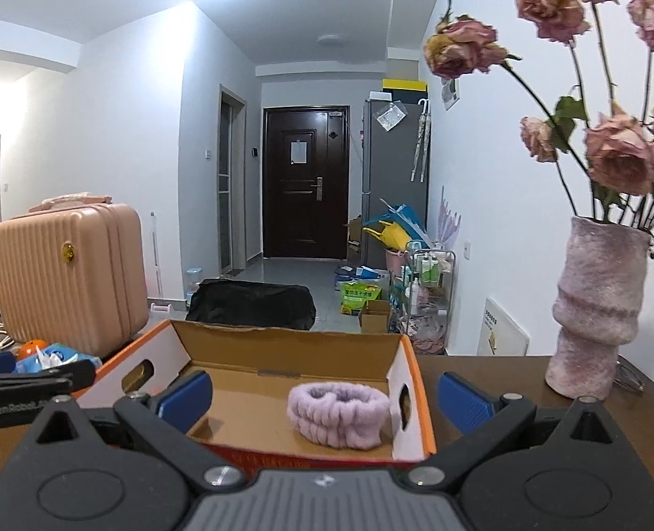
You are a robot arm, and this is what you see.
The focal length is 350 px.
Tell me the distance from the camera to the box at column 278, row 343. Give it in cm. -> about 45 cm
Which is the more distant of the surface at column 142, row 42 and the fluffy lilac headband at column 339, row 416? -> the surface at column 142, row 42
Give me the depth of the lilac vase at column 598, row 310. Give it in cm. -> about 33 cm
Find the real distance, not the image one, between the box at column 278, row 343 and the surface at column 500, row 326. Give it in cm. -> about 103 cm
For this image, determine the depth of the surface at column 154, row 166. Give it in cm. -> about 252 cm
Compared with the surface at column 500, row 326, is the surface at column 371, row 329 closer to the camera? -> no
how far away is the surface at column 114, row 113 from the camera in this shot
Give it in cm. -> about 244 cm
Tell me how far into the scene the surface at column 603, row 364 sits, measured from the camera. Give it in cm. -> about 34 cm
